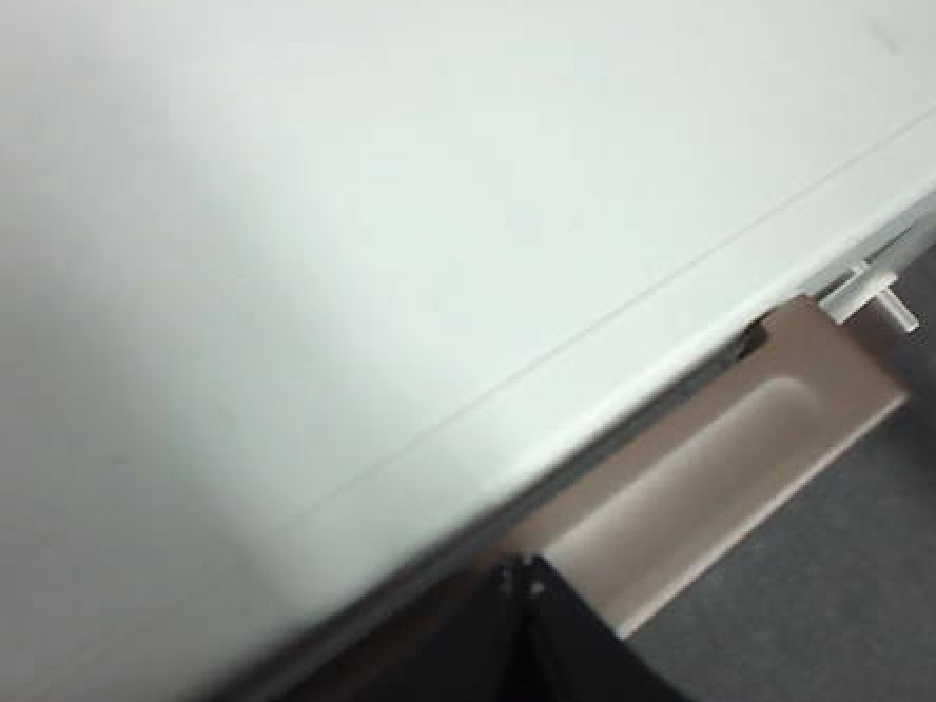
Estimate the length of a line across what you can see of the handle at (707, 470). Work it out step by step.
Real size ≈ 2.2 cm
Edge pixels: (663, 418), (755, 526)
Apparent size = √((755 - 663)² + (526 - 418)²) = 142 px
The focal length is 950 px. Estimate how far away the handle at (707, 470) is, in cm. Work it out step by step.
Distance = focal length · real size / apparent size = 950 · 2.2 / 142 = 14.7 cm
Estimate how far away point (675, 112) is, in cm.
16.5
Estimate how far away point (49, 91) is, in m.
0.14
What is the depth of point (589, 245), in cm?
15.1
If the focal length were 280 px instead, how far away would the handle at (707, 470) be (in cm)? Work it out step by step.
Distance = focal length · real size / apparent size = 280 · 2.2 / 142 = 4.3 cm
